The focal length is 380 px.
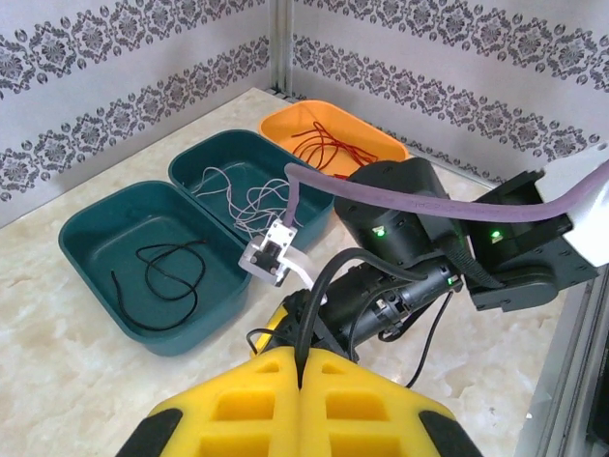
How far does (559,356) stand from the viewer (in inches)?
17.96

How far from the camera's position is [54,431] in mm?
375

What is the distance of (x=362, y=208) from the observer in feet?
0.822

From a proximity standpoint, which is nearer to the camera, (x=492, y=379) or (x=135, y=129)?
(x=492, y=379)

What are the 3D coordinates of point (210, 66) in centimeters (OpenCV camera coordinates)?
(-18.4, -31.6, 73.6)

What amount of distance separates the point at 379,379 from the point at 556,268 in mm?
231

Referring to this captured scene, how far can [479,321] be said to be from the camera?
48.2 cm

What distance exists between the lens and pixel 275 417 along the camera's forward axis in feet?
0.203

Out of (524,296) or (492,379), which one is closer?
(524,296)

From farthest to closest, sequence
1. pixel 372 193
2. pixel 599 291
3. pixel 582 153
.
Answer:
pixel 599 291 → pixel 582 153 → pixel 372 193

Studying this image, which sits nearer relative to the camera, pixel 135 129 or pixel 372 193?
pixel 372 193

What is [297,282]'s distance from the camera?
513mm

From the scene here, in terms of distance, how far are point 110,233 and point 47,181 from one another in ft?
0.500

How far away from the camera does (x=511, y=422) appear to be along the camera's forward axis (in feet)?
1.317

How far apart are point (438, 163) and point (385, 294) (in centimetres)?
53.5

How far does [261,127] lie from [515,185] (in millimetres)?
457

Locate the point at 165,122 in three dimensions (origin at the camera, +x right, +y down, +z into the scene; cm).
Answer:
(-26.2, -20.0, 71.1)

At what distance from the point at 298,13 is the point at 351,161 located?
35.6 centimetres

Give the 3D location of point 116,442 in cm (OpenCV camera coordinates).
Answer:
(-18.8, 21.4, 37.1)

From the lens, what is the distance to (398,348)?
454 millimetres

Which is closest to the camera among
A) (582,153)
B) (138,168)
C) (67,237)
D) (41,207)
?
(582,153)

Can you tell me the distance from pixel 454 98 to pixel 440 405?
2.393 feet

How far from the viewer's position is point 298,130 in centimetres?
73.1
